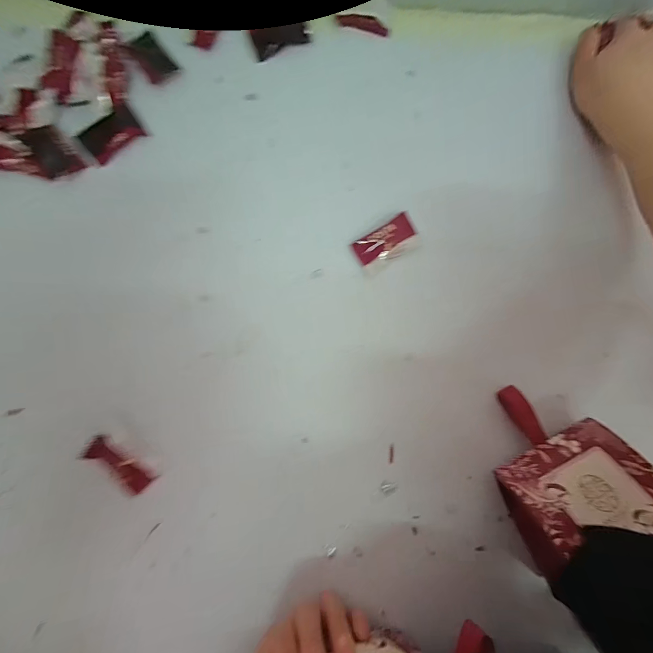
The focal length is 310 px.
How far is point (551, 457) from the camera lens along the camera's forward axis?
0.252m

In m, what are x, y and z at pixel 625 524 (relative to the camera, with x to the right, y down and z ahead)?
(0.210, 0.139, 0.216)

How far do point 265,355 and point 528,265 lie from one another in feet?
0.900

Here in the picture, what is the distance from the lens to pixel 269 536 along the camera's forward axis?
10.85 inches

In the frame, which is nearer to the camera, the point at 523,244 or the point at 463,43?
the point at 523,244

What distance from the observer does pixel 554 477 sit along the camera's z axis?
0.790 ft

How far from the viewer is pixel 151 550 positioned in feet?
0.868

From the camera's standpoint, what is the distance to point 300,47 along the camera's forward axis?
345 millimetres

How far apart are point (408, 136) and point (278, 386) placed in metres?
0.299

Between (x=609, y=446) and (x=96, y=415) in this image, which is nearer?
(x=609, y=446)

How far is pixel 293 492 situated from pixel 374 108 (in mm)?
409

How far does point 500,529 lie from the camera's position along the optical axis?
0.271 m

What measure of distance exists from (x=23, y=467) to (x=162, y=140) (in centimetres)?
33.9

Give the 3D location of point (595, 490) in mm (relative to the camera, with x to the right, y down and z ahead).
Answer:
(202, 123, 230)

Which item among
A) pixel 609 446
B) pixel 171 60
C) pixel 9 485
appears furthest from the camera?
pixel 171 60

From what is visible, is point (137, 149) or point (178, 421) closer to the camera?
point (178, 421)

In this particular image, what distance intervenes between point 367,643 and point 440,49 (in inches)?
22.11

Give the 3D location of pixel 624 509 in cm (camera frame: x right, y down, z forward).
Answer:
(21.4, 13.2, 22.1)

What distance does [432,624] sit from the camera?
0.252m

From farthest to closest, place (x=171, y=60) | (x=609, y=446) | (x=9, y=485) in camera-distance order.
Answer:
(x=171, y=60)
(x=9, y=485)
(x=609, y=446)

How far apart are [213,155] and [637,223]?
414 millimetres

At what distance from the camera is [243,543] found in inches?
10.62

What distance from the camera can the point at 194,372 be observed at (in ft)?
0.939
